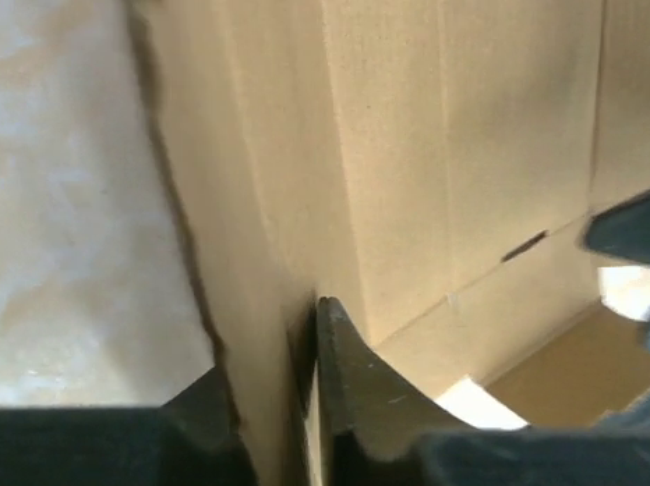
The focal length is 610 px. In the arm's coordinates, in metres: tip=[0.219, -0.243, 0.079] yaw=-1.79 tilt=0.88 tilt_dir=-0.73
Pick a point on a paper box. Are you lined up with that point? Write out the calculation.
Paper box: pixel (484, 95)
Where the gripper would land if it went straight down: (208, 269)
Error right in the picture: about 0.117 m
Error up in the picture: about 0.063 m
Picture right, in the arm's axes = (cos(yaw), sin(yaw)) = (cos(-1.79), sin(-1.79)) = (-0.217, -0.976)
Picture up, in the arm's axes = (-sin(yaw), cos(yaw)) = (0.976, -0.217)
Move = error right * picture right + error up * picture up = 0.117 * (-0.217, -0.976) + 0.063 * (0.976, -0.217) = (0.036, -0.128) m
New position = tip + move = (0.219, -0.243) + (0.036, -0.128) = (0.255, -0.371) m
Distance to move = sqrt(0.036^2 + (-0.128)^2) = 0.133 m
Lined up (within 0.02 m)? 0.133 >= 0.02, so no
